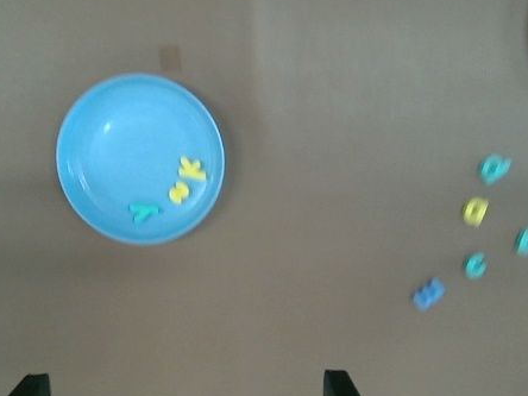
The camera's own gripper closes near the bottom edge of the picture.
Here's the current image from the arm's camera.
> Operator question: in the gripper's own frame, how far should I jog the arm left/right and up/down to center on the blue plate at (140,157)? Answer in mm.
Left by 85 millimetres, up by 86 millimetres
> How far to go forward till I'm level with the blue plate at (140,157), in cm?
About 40.4 centimetres
